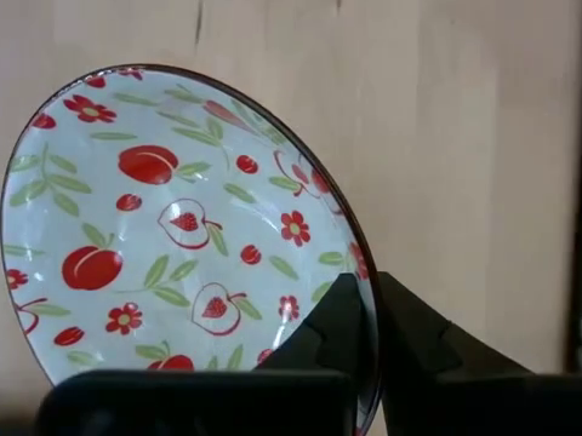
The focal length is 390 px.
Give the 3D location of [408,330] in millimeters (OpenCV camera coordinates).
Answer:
(21, 20, 69)

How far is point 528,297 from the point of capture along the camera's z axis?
212 mm

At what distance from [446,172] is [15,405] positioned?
0.953ft

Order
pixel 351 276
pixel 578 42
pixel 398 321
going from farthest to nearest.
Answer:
pixel 578 42 > pixel 351 276 > pixel 398 321

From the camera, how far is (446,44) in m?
0.218

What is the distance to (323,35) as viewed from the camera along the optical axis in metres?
0.226

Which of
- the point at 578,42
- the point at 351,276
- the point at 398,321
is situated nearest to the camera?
the point at 398,321

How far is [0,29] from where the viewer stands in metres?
0.250

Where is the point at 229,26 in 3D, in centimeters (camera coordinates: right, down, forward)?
(-3.5, -11.2, 23.2)

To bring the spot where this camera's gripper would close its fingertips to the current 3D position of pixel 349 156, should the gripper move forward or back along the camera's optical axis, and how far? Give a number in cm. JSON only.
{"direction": "forward", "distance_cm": 11.5}

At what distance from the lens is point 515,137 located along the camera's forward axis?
0.700ft

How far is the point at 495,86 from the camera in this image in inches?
8.45

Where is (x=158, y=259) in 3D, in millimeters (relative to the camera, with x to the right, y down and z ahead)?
(-50, 16, 150)

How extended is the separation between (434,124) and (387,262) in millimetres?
83

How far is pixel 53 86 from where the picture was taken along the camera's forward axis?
0.800ft

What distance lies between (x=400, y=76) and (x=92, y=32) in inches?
7.31

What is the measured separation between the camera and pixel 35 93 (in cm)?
24.4

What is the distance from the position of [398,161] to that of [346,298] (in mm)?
152

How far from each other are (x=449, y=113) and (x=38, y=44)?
0.817ft

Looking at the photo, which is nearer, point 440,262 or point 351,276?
point 351,276

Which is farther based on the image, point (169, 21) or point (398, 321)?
point (169, 21)

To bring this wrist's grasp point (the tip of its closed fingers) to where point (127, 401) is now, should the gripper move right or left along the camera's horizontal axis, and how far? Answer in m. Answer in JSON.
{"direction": "left", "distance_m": 0.031}

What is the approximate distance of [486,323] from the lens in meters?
0.214

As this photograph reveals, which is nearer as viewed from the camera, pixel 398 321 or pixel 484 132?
pixel 398 321

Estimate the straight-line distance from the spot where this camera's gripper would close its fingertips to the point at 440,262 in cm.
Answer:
12.8

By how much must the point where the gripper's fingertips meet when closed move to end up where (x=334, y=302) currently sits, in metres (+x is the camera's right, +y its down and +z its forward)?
(-0.007, -0.003, -0.026)

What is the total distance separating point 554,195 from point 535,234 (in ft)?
0.080
